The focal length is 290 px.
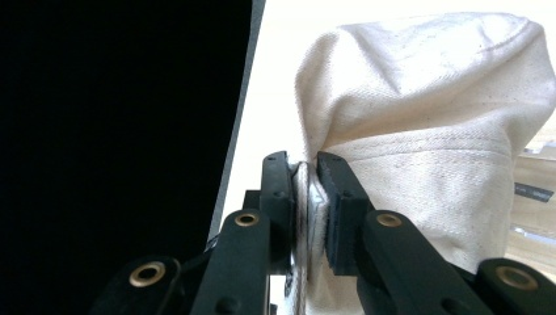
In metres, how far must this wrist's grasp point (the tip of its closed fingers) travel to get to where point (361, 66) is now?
0.050

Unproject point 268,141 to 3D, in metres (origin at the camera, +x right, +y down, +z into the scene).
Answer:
(-0.016, -0.027, 0.482)

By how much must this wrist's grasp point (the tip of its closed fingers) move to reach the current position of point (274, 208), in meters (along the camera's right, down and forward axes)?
(-0.010, 0.007, -0.035)

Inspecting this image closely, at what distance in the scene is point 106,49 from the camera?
85.9cm

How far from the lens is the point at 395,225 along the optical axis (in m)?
0.069

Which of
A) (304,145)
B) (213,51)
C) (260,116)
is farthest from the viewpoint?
(213,51)

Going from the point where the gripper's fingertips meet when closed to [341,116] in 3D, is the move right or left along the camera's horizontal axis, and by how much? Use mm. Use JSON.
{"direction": "right", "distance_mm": 20}

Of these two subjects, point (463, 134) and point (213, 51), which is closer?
point (463, 134)

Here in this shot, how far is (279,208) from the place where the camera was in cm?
7.7

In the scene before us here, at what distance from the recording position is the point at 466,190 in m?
0.111

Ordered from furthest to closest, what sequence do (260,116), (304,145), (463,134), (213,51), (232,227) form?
(213,51)
(260,116)
(463,134)
(304,145)
(232,227)

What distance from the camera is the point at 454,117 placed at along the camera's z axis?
13.0 cm

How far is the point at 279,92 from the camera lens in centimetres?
47.5

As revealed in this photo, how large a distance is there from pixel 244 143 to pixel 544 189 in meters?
0.407

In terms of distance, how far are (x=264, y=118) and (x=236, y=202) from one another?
0.523ft

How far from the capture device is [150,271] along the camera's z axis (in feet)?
0.190

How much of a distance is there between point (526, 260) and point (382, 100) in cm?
23.5

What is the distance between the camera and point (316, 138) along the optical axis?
123mm

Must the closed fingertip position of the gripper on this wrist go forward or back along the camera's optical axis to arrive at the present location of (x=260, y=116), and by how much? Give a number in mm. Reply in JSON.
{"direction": "forward", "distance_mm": 391}

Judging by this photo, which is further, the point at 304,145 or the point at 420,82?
the point at 420,82

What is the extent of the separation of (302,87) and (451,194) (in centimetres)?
7.3

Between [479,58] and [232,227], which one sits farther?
[479,58]

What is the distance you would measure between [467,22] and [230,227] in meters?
0.162

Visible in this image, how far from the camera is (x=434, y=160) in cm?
11.6

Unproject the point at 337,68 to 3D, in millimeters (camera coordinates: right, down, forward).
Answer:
(25, -37, 118)

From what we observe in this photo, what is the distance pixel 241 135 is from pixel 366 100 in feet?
1.396

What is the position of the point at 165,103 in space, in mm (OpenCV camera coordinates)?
(-383, -186, 977)
